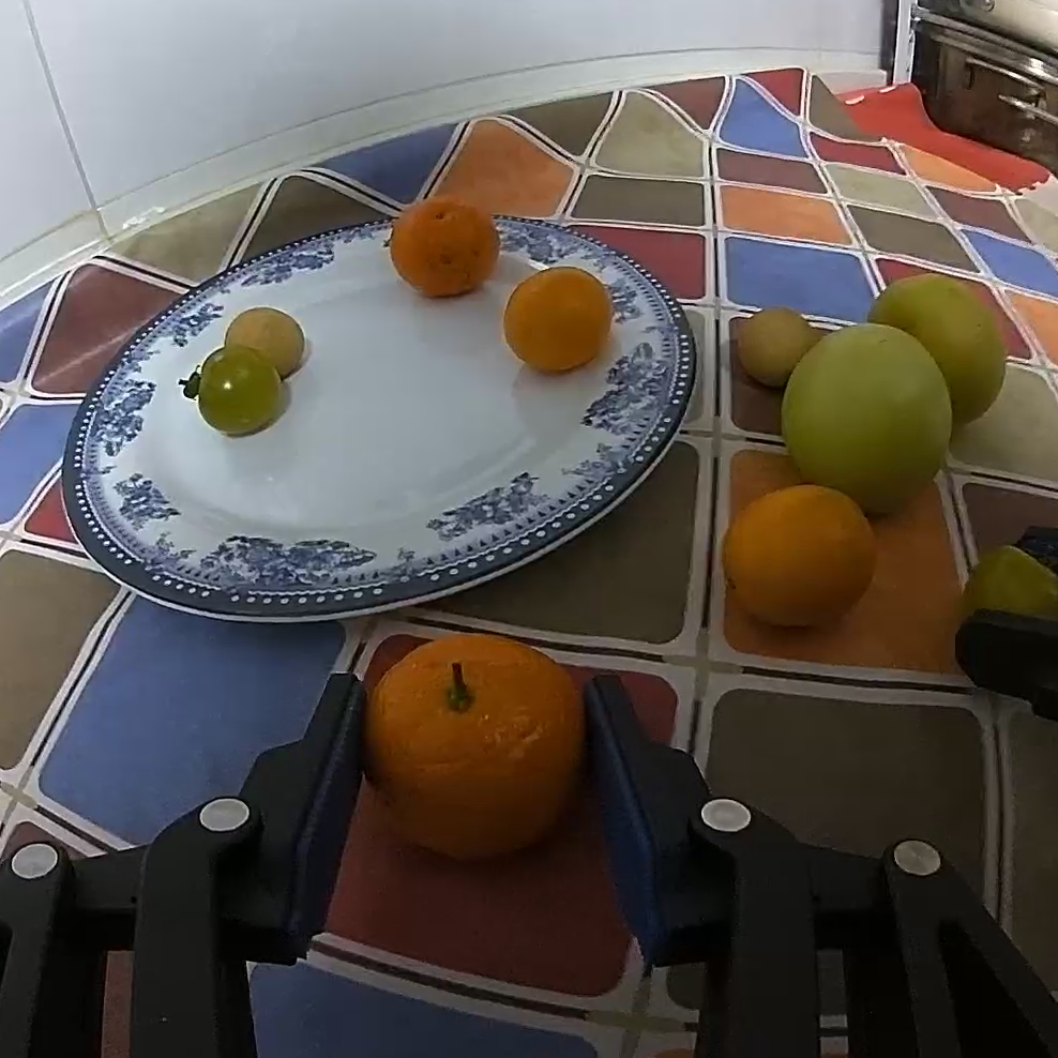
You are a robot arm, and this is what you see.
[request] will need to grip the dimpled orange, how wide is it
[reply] I'd put it at 0.036 m.
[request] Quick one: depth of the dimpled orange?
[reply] Around 0.098 m.
